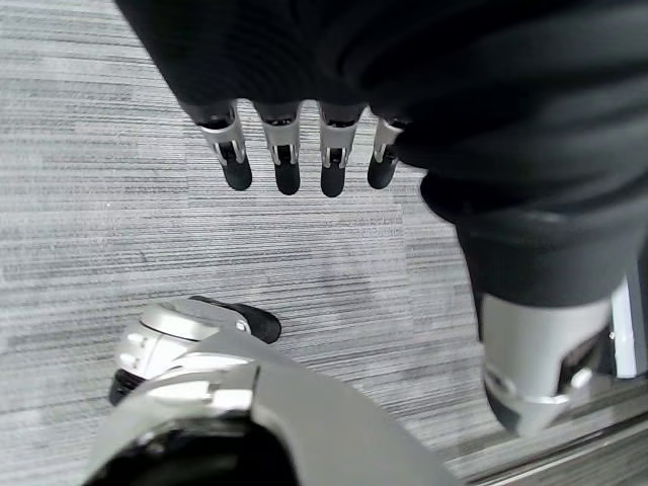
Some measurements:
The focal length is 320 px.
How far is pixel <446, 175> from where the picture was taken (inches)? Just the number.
2.7
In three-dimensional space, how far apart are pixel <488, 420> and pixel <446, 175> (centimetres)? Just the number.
89.4
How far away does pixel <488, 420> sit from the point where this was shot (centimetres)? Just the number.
77.7
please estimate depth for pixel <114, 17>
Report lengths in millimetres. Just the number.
584
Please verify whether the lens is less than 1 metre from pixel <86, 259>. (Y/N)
Y
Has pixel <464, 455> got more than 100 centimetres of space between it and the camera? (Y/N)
N
